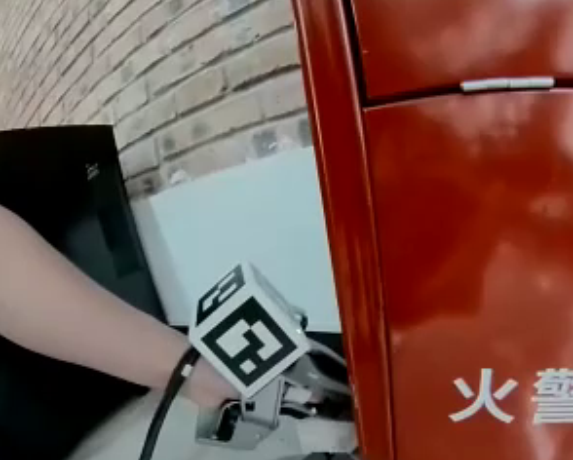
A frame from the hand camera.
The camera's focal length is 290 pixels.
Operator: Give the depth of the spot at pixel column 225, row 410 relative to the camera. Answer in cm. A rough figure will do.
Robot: Approximately 22cm.
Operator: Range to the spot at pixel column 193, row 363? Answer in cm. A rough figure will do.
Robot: Approximately 21cm.
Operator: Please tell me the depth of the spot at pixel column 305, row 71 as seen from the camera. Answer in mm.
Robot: Approximately 136mm.
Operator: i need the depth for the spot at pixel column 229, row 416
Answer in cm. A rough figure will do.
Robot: Approximately 22cm.
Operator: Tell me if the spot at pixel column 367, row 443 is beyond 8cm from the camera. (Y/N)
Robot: Y.
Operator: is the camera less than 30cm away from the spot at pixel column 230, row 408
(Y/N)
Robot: Y.
